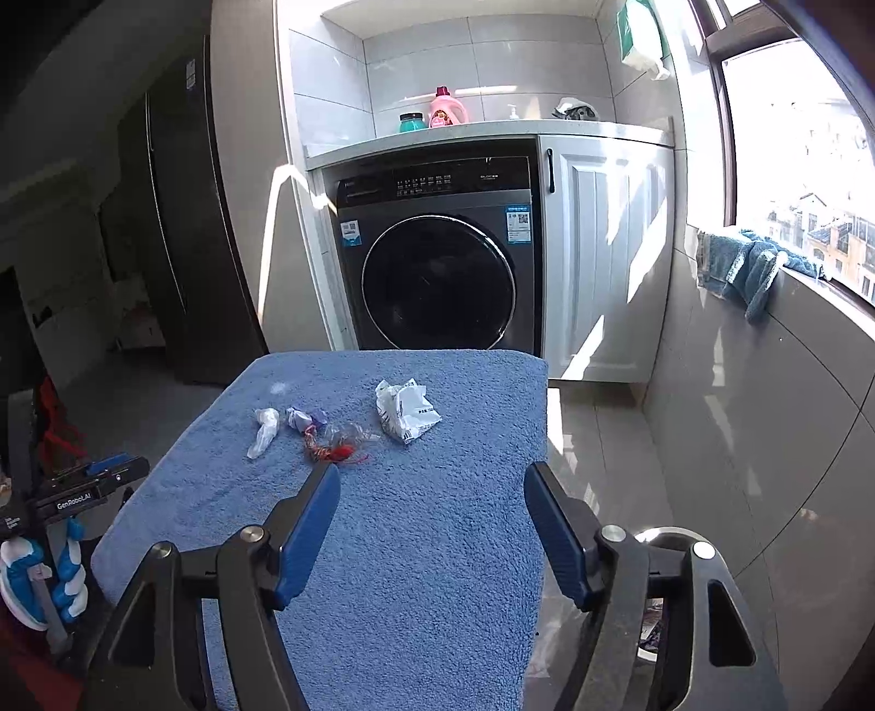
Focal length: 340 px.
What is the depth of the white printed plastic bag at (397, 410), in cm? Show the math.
Physical span ≈ 6.8 cm
Edges: (380, 419), (424, 396)
Span in pixels = sqrt((424 - 380)^2 + (419 - 396)^2) = 50 px
Depth = focal length * physical span / span in pixels = 340 * 6.8 / 50 = 46.2 cm
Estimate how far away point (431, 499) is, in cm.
34.7
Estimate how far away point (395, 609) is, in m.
0.243
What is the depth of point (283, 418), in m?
0.503
